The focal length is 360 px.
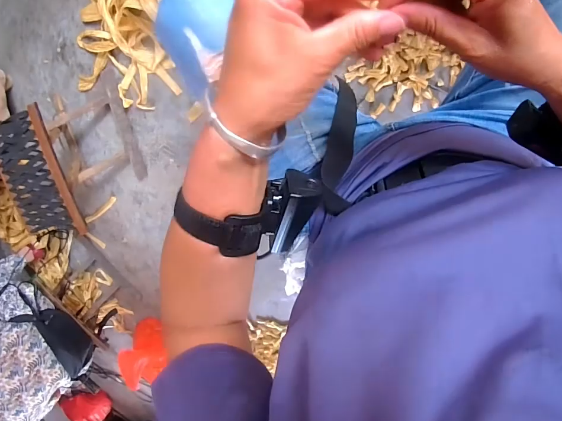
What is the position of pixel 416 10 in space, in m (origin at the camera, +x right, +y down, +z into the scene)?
(0.074, -0.110, 0.169)

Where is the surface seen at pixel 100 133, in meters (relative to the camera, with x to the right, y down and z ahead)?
(-0.552, -0.218, 0.992)

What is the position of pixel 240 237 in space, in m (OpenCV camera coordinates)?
(-0.028, 0.019, 0.255)

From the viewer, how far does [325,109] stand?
39.2cm

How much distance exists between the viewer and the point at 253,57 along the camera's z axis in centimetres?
17.4

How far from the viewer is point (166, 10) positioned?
303 millimetres

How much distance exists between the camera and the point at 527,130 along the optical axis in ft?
0.773

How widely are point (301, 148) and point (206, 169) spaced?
0.180m

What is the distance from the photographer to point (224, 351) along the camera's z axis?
0.257 meters

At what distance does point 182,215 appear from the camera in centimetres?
25.0

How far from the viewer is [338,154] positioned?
37.3 cm

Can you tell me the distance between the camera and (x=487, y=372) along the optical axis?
143 mm

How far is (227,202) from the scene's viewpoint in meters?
0.233

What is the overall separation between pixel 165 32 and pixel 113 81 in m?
0.687
